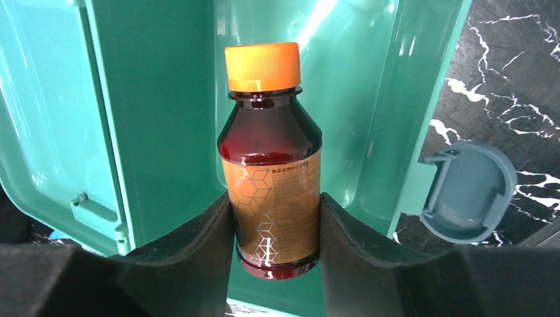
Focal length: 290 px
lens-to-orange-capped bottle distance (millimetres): 104
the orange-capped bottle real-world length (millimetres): 95
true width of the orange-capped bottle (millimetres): 38
